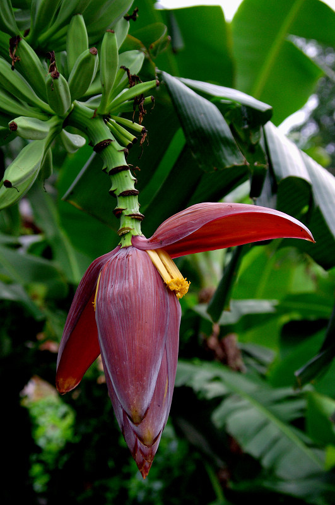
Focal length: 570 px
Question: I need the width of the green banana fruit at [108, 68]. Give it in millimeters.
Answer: The green banana fruit at [108, 68]: about 20 millimeters.

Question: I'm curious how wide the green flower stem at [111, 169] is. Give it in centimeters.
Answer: I'd put it at 2.4 centimeters.

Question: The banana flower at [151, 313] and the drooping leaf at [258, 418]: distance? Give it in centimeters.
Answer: Somewhere around 142.2 centimeters.

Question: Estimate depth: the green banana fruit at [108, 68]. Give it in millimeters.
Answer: Close to 656 millimeters.

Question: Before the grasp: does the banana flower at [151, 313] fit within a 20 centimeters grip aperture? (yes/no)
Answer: yes

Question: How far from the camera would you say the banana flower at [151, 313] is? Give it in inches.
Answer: The depth is 21.1 inches.

